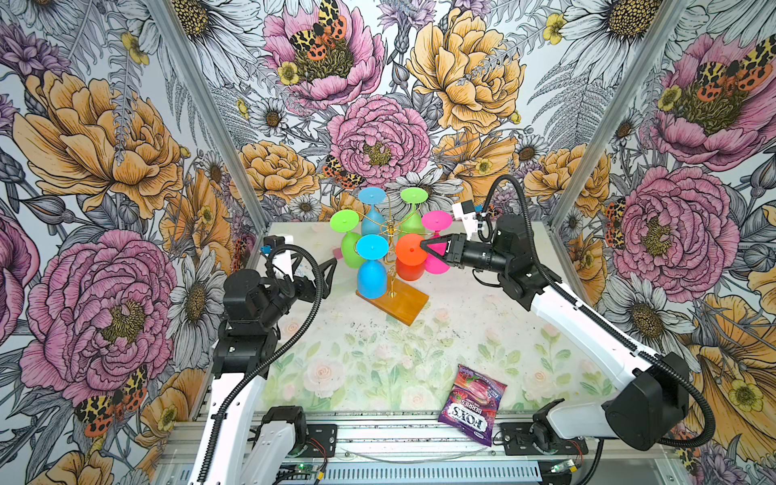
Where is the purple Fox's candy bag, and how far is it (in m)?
(472, 405), 0.789 m
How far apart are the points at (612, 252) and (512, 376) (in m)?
0.51
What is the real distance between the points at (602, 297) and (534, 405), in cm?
45.3
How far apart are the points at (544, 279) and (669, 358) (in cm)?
19.4
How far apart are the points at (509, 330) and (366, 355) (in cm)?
44.6
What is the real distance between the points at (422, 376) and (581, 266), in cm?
72.7
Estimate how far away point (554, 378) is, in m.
0.86
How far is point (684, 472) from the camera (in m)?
0.73
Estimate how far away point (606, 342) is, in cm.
46.0
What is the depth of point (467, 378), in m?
0.83
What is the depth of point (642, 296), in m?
0.85
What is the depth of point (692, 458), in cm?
70.8
